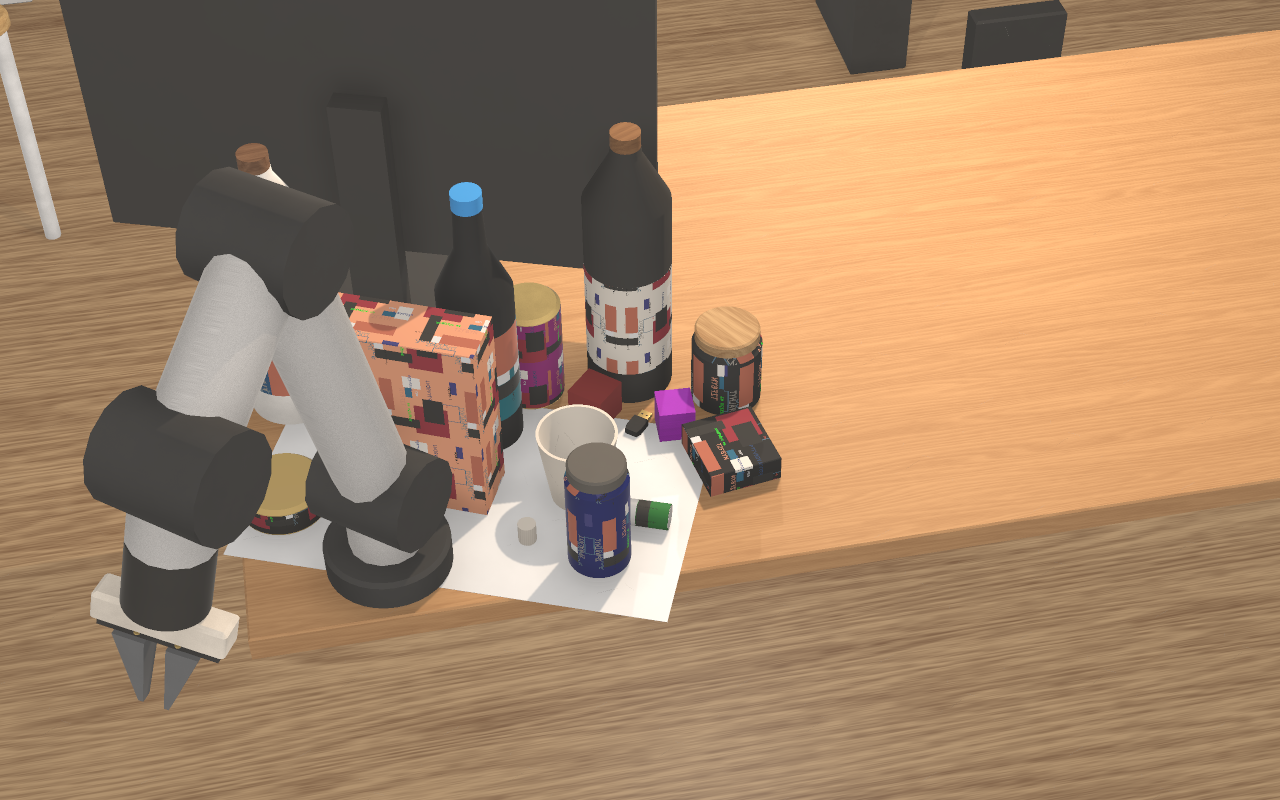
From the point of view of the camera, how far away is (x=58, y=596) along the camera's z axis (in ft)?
9.809

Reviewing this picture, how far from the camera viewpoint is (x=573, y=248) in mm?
2072

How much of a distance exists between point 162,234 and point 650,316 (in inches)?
73.28

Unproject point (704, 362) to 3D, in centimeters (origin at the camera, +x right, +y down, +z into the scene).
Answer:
(6.5, -3.8, 199.7)

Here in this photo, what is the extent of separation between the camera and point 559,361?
2.028 m

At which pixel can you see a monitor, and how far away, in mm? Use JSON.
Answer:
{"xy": [372, 113], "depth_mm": 1961}

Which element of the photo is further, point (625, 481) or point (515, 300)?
point (515, 300)

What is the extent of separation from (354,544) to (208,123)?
489mm

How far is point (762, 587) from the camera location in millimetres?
2988

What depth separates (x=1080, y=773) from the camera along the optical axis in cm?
273.8

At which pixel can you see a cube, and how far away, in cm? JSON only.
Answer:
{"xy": [597, 392], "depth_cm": 201.4}

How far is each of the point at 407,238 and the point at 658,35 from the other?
2.067 metres

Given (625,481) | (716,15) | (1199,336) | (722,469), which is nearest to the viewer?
(625,481)

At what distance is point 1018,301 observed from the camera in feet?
7.117

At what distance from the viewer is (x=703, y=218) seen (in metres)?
2.280

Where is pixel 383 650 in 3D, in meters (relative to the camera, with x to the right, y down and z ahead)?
(-0.374, 0.365, 2.908)

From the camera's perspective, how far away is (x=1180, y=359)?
6.886 ft

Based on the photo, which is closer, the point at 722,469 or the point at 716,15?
the point at 722,469

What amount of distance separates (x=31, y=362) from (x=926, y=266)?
177.5cm
